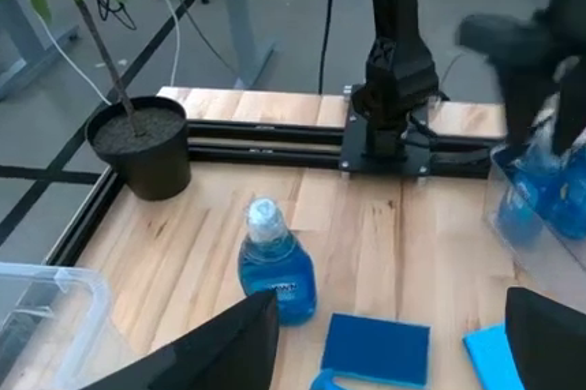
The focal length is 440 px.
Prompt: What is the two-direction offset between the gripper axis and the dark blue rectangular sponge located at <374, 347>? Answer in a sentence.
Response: It's 8 millimeters right and 206 millimeters down in the gripper's frame.

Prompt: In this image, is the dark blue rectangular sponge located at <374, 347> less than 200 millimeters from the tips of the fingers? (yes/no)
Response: no

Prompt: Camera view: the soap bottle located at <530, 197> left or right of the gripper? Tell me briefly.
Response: Pretty sure it's right.

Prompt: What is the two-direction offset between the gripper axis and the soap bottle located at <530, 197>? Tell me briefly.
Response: Shift 184 millimeters right and 74 millimeters down.

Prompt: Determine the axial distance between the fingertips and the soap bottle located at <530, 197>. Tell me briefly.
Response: Looks like 382 millimeters.

